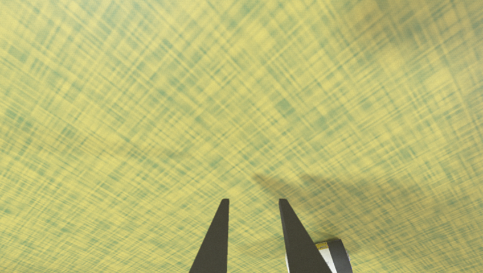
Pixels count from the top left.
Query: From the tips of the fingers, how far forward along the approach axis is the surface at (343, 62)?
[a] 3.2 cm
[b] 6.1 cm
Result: a
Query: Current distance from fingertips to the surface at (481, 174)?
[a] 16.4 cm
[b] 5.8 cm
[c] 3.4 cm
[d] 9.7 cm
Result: a
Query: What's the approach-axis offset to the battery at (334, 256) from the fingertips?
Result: 1.0 cm
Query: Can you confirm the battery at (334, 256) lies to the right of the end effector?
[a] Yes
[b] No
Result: a
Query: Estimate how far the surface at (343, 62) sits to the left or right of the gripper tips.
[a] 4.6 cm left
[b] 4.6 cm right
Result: b
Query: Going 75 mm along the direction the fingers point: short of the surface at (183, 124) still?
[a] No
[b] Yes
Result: a
